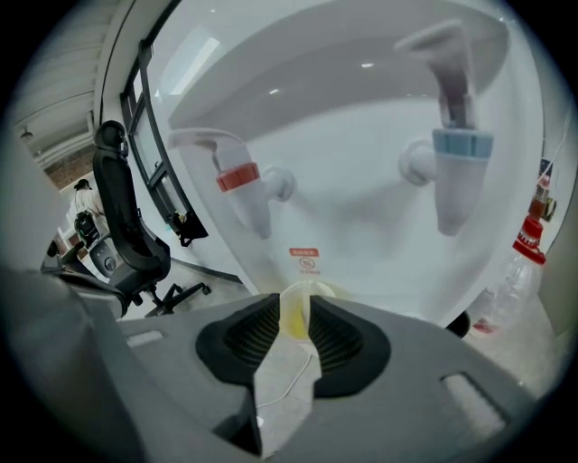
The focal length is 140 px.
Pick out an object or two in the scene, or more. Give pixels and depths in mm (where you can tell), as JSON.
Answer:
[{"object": "blue tap", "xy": [461, 145]}, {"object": "red tap", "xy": [239, 176], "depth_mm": 65}, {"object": "plastic bottle", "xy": [515, 279]}]

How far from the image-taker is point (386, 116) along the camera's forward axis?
5.7cm

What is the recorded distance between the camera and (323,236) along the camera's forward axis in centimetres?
12.7

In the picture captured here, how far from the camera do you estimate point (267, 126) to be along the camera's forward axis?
0.284 feet

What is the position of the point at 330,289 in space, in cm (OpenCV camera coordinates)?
(4.9, 7.4, 15.6)

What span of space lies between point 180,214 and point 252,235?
1.43 meters

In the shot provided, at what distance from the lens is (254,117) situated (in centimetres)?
8.3

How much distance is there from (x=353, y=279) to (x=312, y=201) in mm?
103

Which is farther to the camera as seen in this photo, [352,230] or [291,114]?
[352,230]

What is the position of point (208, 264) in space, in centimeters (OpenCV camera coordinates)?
(-66.9, 28.6, 98.6)

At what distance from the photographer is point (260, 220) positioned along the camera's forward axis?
8.3 cm

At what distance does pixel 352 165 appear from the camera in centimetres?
8.4

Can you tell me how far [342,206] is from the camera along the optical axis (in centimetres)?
10.4

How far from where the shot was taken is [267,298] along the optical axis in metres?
0.09

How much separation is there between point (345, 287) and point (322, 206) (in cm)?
10.7

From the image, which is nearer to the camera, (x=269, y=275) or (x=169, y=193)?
(x=269, y=275)

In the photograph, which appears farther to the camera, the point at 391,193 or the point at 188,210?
the point at 188,210

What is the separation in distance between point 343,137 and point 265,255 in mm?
146
